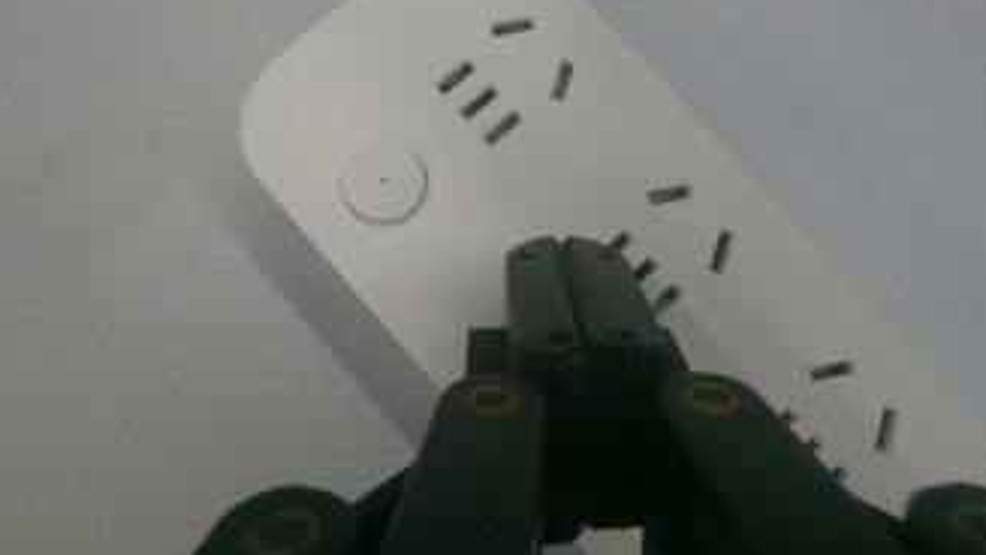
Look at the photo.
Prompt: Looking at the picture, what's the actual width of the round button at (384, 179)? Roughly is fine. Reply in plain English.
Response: The round button at (384, 179) has a width of 15 mm.

